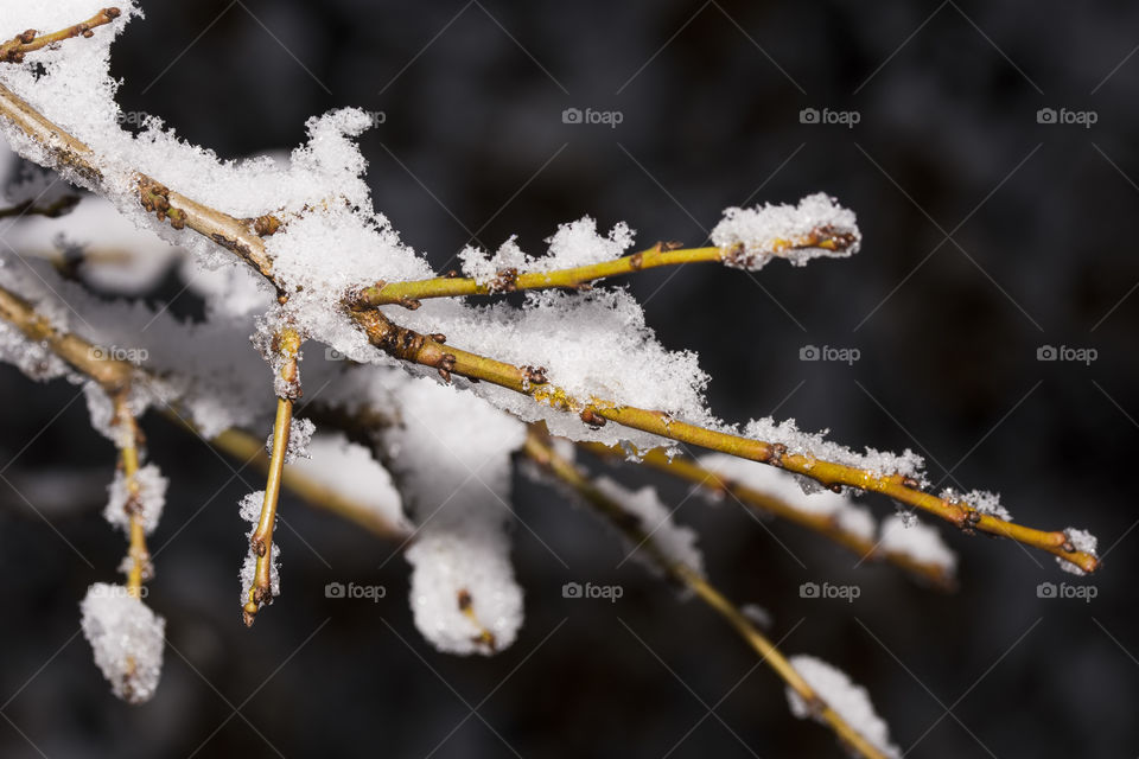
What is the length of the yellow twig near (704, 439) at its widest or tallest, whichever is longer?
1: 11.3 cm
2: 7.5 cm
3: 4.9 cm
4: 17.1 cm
1

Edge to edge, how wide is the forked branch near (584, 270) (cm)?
0.3 cm

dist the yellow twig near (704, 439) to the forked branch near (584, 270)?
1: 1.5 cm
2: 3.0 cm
2

